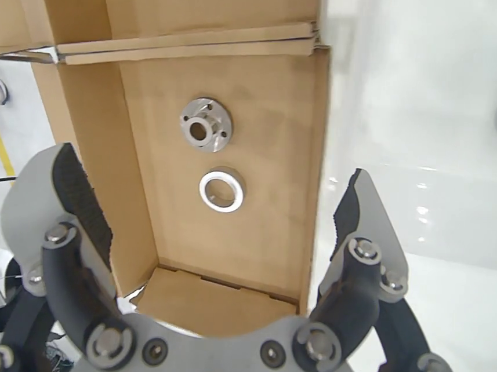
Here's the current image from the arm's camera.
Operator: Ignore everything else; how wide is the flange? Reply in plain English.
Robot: The flange has a width of 0.047 metres.
